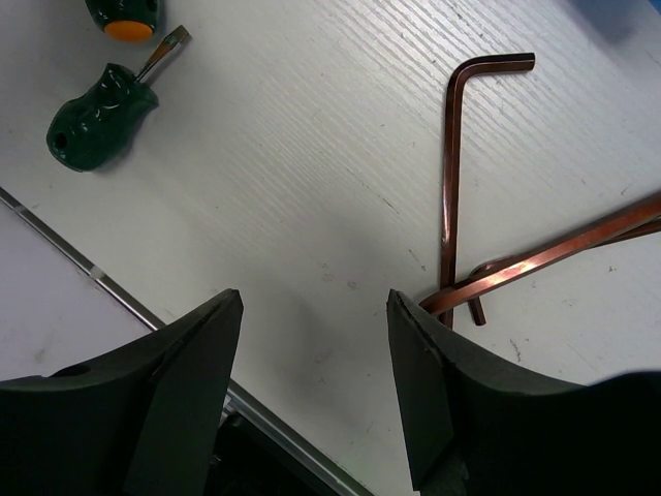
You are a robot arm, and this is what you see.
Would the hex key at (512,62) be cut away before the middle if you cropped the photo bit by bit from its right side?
yes

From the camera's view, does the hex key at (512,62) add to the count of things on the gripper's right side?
yes

